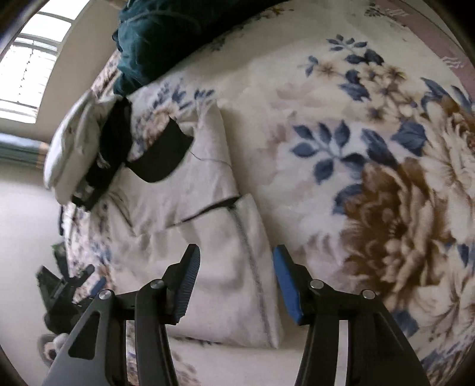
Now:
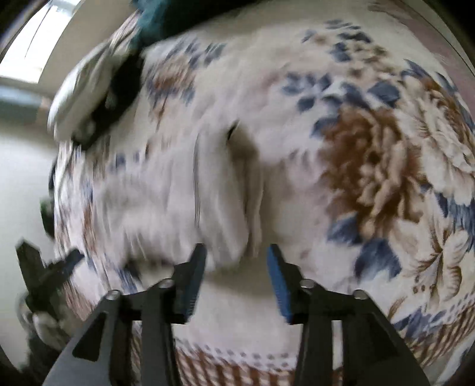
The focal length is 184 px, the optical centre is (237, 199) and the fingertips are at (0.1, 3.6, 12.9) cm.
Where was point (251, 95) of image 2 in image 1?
[257, 161]
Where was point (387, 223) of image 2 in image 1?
[409, 294]
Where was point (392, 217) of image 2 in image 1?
[414, 287]
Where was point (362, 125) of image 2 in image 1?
[389, 190]
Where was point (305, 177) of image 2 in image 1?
[328, 265]
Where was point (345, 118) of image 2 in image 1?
[370, 183]
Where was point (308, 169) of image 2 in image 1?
[330, 255]
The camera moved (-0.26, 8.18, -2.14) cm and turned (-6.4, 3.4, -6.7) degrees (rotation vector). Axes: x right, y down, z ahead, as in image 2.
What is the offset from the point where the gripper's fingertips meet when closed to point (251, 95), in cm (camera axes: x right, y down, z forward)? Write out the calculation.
In image 1: (257, 161)
Lens distortion: too large to triangulate
Depth by eye ~ 23.0 cm
Right of the camera ~ 2.0 cm
Down from the camera ~ -14.8 cm
Offset = (right, down, depth) - fingertips = (2.0, -14.8, 23.0) - (0.1, 3.6, 12.9) = (1.9, -18.4, 10.1) cm
Would closing now pinch that exact spot? no
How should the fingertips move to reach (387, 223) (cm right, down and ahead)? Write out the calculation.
In image 1: (409, 294)
Lens distortion: too large to triangulate
Depth by eye ~ 15.0 cm
Right of the camera ~ 16.5 cm
Down from the camera ~ 2.6 cm
Offset = (right, down, depth) - fingertips = (16.5, 2.6, 15.0) - (0.1, 3.6, 12.9) = (16.4, -1.0, 2.1) cm
Would closing now pinch that exact spot? no
